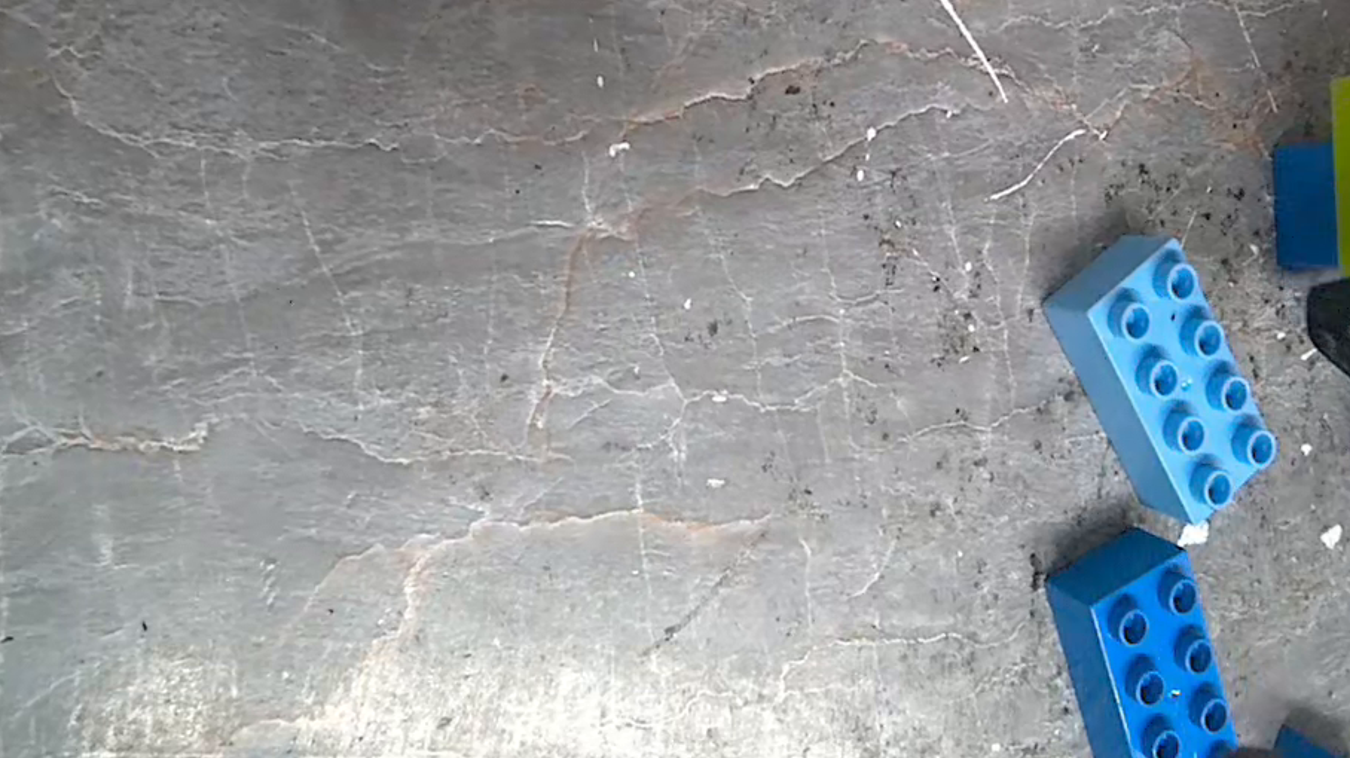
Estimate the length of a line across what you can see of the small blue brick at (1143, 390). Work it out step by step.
Physical size ~ 3.5 cm
Endpoints: (1097, 414), (1229, 346)
Apparent size = sqrt((1229 - 1097)**2 + (414 - 346)**2) = 148 px
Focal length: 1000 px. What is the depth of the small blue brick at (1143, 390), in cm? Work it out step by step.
Depth = focal length * physical size / apparent size = 1000 * 3.5 / 148 = 23.6 cm
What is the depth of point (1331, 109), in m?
0.288
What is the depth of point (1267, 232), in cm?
28.3
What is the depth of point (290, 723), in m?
0.208
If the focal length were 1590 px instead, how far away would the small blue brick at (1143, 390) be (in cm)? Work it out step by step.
Depth = focal length * physical size / apparent size = 1590 * 3.5 / 148 = 37.6 cm
